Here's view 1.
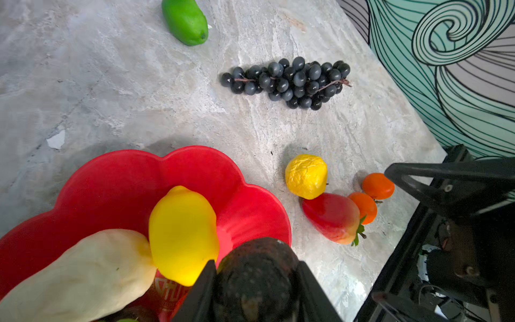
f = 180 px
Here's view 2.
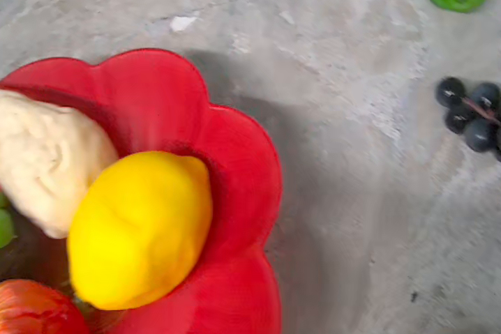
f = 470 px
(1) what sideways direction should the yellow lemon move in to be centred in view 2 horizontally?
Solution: Right.
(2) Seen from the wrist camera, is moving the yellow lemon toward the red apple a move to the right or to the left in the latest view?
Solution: Left.
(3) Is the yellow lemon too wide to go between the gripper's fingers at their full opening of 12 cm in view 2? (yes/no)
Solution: No.
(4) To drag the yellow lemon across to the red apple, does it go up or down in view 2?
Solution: Down.
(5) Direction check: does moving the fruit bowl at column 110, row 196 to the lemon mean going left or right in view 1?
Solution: Right.
